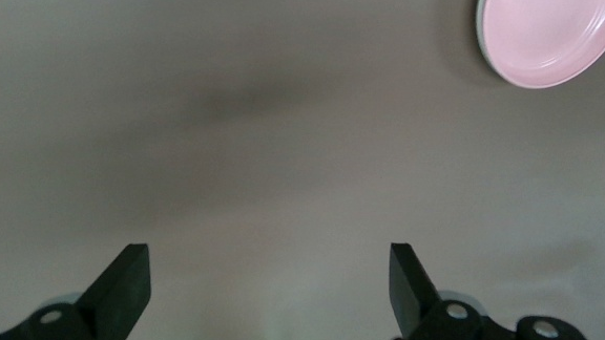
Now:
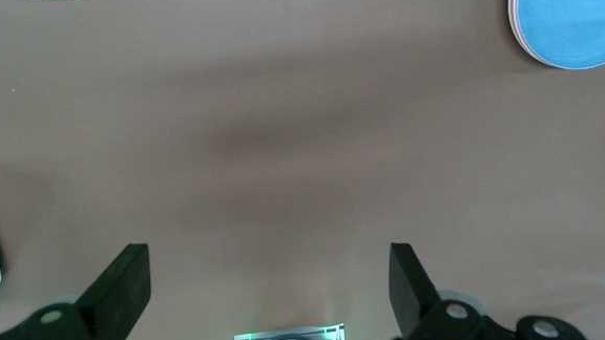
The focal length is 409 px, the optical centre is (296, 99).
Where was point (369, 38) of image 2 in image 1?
[307, 58]
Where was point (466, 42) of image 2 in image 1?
[425, 58]
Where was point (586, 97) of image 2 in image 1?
[552, 111]
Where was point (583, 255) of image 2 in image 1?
[536, 265]
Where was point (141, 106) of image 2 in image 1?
[11, 158]
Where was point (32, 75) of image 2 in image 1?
out of view
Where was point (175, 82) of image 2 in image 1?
[56, 125]
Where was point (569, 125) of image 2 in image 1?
[533, 142]
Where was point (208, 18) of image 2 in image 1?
[90, 42]
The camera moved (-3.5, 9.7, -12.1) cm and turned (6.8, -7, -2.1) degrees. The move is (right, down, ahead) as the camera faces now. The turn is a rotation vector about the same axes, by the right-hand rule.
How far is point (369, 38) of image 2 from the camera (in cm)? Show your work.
Match in image 1: (307, 58)
Lens distortion: small
With the camera's turn undone = (307, 58) rotated by (-6.8, 7, 2.1) degrees = (358, 108)
Parallax in y = 108 − 38 = 70 px
Pixels from centre = 108 − 99 = 9 px
Depth = (focal length × move down − pixels from centre × move ahead) ÷ parallax = (409 × 9.7 − 9 × (-12.1)) ÷ 70 = (3967.3 − (-108.9)) ÷ 70 = 4076.2 ÷ 70 = 58.2 cm
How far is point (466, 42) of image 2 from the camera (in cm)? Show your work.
Match in image 1: (425, 58)
Lens distortion: small
With the camera's turn undone = (425, 58) rotated by (-6.8, 7, 2.1) degrees = (482, 112)
Parallax in y = 112 − 42 = 70 px
Pixels from centre = 112 − 99 = 13 px
Depth = (focal length × move down − pixels from centre × move ahead) ÷ parallax = (409 × 9.7 − 13 × (-12.1)) ÷ 70 = (3967.3 − (-157.3)) ÷ 70 = 4124.6 ÷ 70 = 58.9 cm
